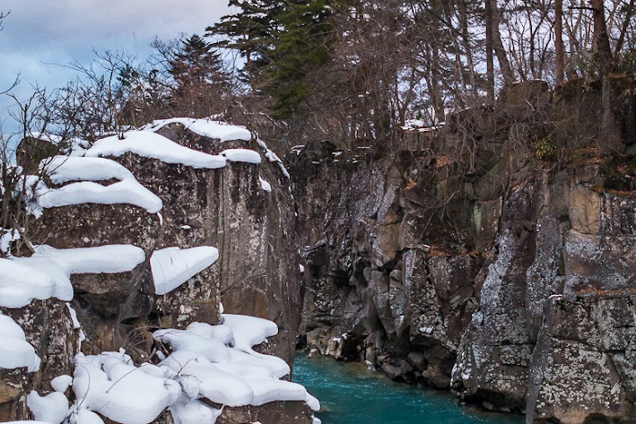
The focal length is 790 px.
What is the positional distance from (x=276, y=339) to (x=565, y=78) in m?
13.8

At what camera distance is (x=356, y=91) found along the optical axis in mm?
26657

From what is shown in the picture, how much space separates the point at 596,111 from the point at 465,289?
5.49m

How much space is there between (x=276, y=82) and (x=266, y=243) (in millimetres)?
20167

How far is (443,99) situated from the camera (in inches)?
972

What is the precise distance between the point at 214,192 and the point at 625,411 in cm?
995

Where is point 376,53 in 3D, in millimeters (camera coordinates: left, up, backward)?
(-1798, 4824, -24424)

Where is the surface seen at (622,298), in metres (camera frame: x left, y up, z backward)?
(-5.93, -1.68, -15.13)

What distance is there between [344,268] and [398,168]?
4.40 metres

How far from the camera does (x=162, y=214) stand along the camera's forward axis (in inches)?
343

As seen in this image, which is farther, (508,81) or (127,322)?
(508,81)

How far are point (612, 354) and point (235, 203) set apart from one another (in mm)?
9061

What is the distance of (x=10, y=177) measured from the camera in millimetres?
6988

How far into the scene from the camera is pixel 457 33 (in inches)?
951

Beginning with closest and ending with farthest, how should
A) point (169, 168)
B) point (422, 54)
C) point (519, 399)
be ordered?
1. point (169, 168)
2. point (519, 399)
3. point (422, 54)

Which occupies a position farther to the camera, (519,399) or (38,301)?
(519,399)

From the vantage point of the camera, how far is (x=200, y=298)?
8.39m

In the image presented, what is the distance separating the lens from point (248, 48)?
3232cm

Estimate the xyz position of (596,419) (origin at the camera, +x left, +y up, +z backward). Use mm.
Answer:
(-5441, -4036, -15019)

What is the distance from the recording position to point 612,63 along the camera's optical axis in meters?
18.1

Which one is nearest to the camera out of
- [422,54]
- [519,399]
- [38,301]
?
[38,301]

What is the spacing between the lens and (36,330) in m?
5.81

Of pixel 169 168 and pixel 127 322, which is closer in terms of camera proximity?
pixel 127 322
